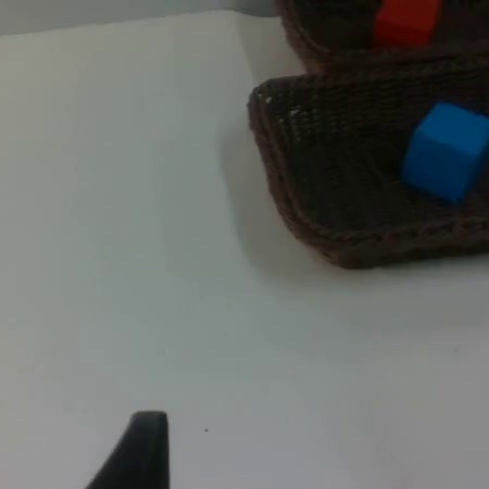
Would taping a card over the left half of the image leave the red cube at 408,20 mostly uncovered? yes
Imagine wiping the image blank with a sideways stroke beginning at the right border. Does the blue cube at 449,150 vanish ahead of the centre point? yes
